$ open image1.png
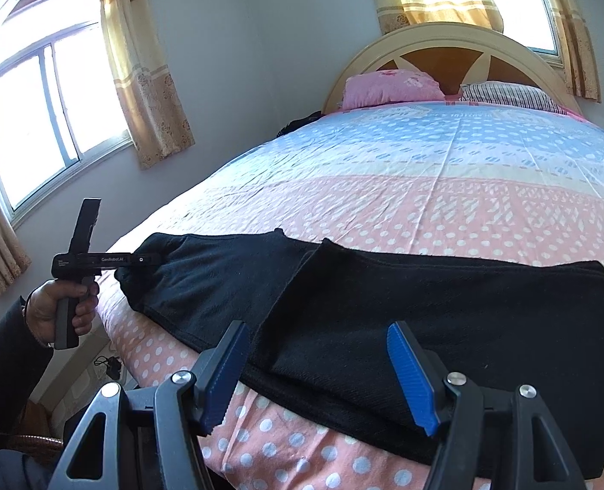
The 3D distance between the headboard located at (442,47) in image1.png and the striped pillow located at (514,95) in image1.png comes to 58.0 centimetres.
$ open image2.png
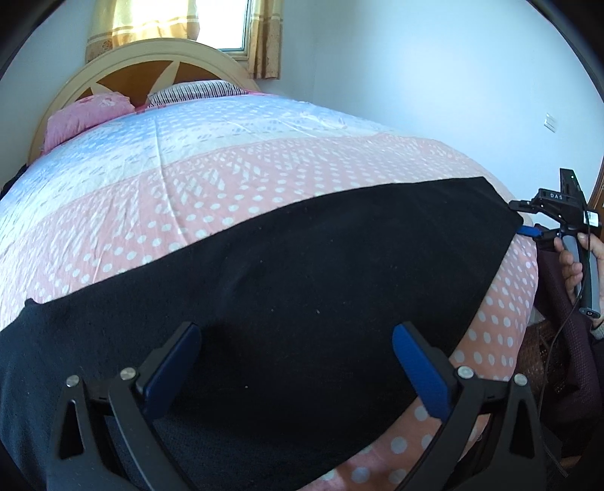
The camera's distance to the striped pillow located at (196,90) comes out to 102.8 centimetres.
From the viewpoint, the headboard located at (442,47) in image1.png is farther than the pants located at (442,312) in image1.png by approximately 98.4 centimetres.
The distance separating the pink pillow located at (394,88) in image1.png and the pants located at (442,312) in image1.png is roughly 140.1 centimetres.
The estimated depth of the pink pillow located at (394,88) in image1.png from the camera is 117.0 centimetres.
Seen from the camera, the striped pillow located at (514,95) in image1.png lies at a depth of 86.8 centimetres.
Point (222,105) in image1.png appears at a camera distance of 166.4 centimetres.
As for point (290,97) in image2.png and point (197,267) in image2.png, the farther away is point (290,97) in image2.png.
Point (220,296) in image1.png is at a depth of 25.8 centimetres.
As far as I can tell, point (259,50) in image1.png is 183.9 centimetres from the camera.
